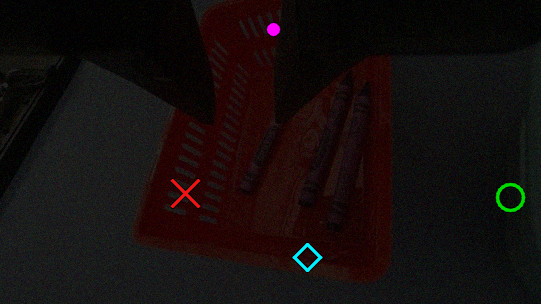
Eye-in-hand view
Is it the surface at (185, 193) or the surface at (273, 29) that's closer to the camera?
The surface at (185, 193)
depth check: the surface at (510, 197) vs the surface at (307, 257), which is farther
The surface at (510, 197)
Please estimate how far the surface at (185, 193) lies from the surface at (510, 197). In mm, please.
About 158 mm
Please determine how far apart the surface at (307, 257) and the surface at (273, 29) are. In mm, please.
About 147 mm
